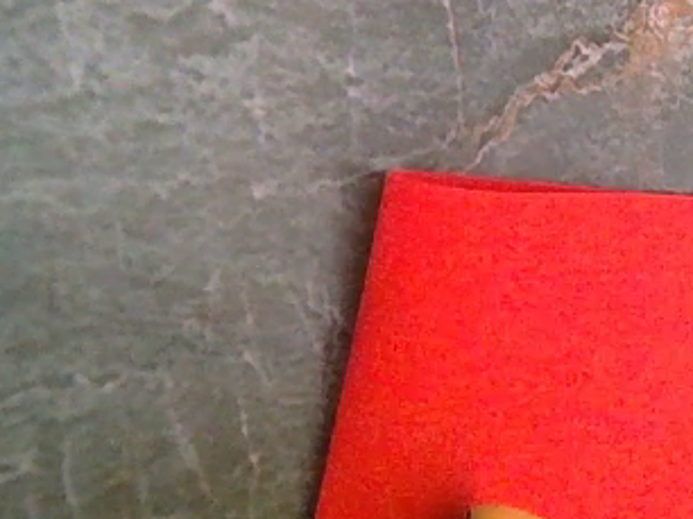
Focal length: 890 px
- Say how far point [139, 105] is from point [318, 452]. In centimetres, please. No need to be exact.
- That's roughly 3 cm.
- Where along the depth axis is the grey stone worktop located at [53, 137], counting from the camera? In centimetres, please. No need to be exact.
- Looks like 6 cm.
- If I'm looking through this camera, how far away is point [189, 486]? In centimetres, please. No need to be exact.
- Looks like 7 cm.
- how far is the grey stone worktop located at [53, 137] from point [426, 105] in real life
In centimetres, please. No need to be exact.
- I get 3 cm.
- Along the viewing direction, how far away is point [585, 384]? In centimetres, please. No need to be exact.
- Approximately 9 cm.
- Are the camera and point [139, 105] separated by more than 11 cm? (Y/N)
- N
